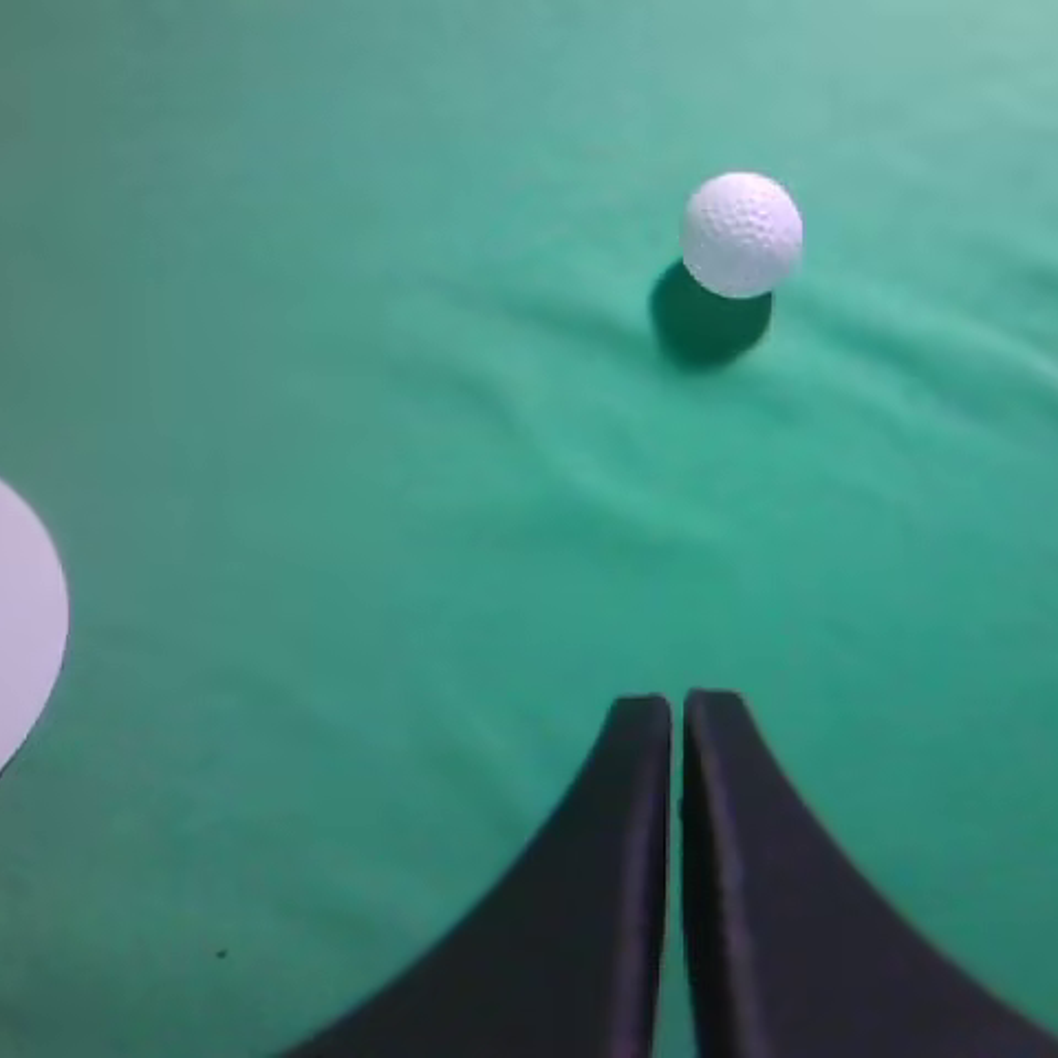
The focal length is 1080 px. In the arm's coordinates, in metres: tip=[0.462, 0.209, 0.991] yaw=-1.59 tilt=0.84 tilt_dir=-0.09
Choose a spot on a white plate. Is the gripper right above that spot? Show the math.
White plate: pixel (1, 624)
Going straight down, the gripper lands at: (619, 929)
Error right in the picture ≈ -0.170 m
Error up in the picture ≈ 0.074 m
Picture right, in the arm's axes = (cos(yaw), sin(yaw)) = (cos(-1.59), sin(-1.59)) = (-0.019, -1.000)
Picture up, in the arm's axes = (-sin(yaw), cos(yaw)) = (1.000, -0.019)
Move = error right * picture right + error up * picture up = -0.170 * (-0.019, -1.000) + 0.074 * (1.000, -0.019) = (0.077, 0.169) m
New position = tip + move = (0.462, 0.209) + (0.077, 0.169) = (0.539, 0.378) m
Distance to move = sqrt(0.077^2 + 0.169^2) = 0.186 m
Lined up (within 0.02 m)? 0.186 >= 0.02, so no
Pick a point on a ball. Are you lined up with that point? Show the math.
Ball: pixel (743, 232)
Going straight down, the gripper lands at: (619, 929)
Error right in the picture ≈ 0.030 m
Error up in the picture ≈ 0.196 m
Picture right, in the arm's axes = (cos(yaw), sin(yaw)) = (cos(-1.59), sin(-1.59)) = (-0.019, -1.000)
Picture up, in the arm's axes = (-sin(yaw), cos(yaw)) = (1.000, -0.019)
Move = error right * picture right + error up * picture up = 0.030 * (-0.019, -1.000) + 0.196 * (1.000, -0.019) = (0.195, -0.034) m
New position = tip + move = (0.462, 0.209) + (0.195, -0.034) = (0.657, 0.175) m
Distance to move = sqrt(0.195^2 + (-0.034)^2) = 0.198 m
Lined up (within 0.02 m)? 0.198 >= 0.02, so no
